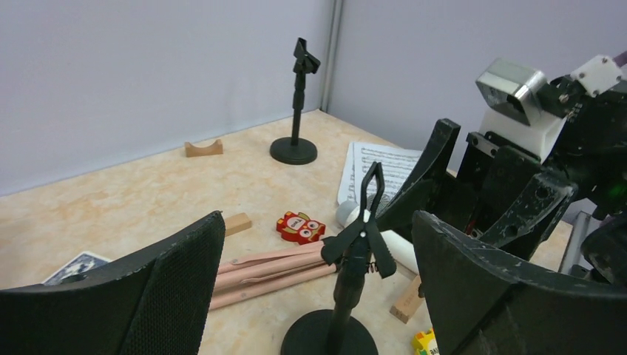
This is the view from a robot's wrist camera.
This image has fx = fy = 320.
Estimate depth: the spot at (x=202, y=168). Answer in a sentence. Answer: The distance between the camera and the spot at (x=202, y=168) comes out to 64.4 cm.
Can you tell how far the spot at (x=242, y=285) is from the camera? Answer in a sentence. Answer: The depth of the spot at (x=242, y=285) is 40.1 cm.
distance from camera to the spot at (x=299, y=58)? Answer in a sentence. Answer: From the lens, the spot at (x=299, y=58) is about 61.3 cm away.
Depth reading at the spot at (x=90, y=179)? Answer in a sentence. Answer: In camera coordinates, the spot at (x=90, y=179) has a depth of 57.0 cm.
For this image, determine the depth of the spot at (x=245, y=114). Answer in a sentence. Answer: The spot at (x=245, y=114) appears at a camera distance of 84.2 cm.
the spot at (x=433, y=248) vs the spot at (x=63, y=152), which is further away
Answer in a sentence. Answer: Looking at the spot at (x=433, y=248) and the spot at (x=63, y=152), the one further back is the spot at (x=63, y=152).
